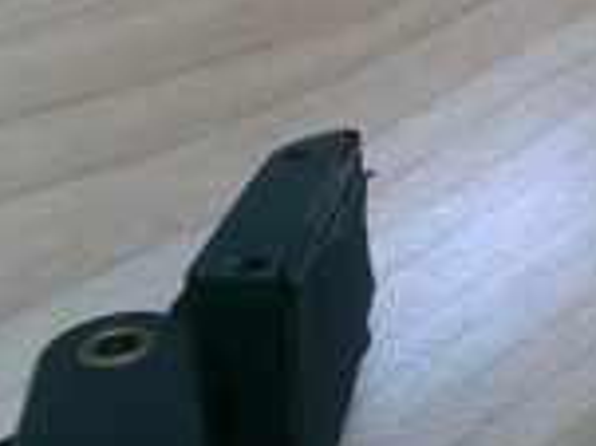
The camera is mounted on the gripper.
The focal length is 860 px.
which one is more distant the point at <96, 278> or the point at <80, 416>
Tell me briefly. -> That would be the point at <96, 278>.
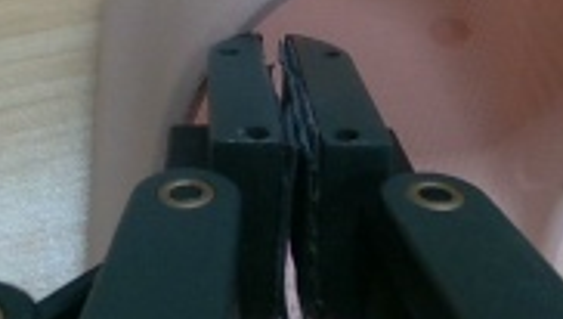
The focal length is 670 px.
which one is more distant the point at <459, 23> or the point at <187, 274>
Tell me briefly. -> That would be the point at <459, 23>.
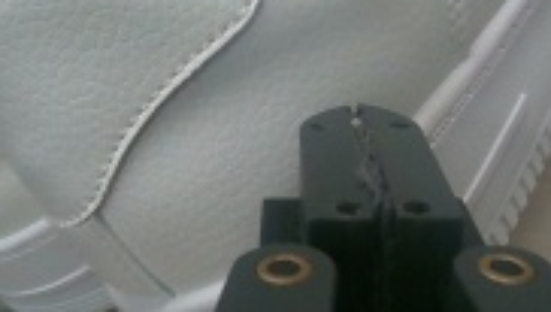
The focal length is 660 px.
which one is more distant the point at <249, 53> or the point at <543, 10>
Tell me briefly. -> That would be the point at <543, 10>.
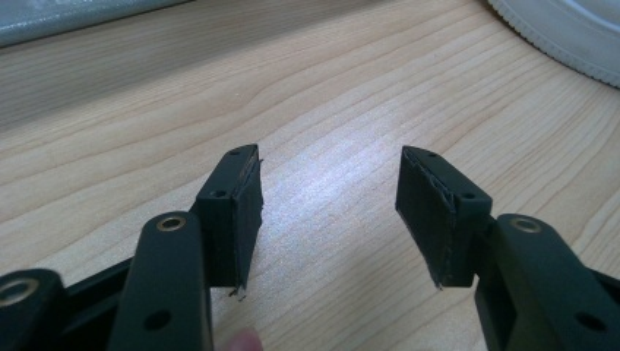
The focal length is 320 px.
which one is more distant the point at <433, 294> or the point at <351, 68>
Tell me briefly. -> That would be the point at <351, 68>.
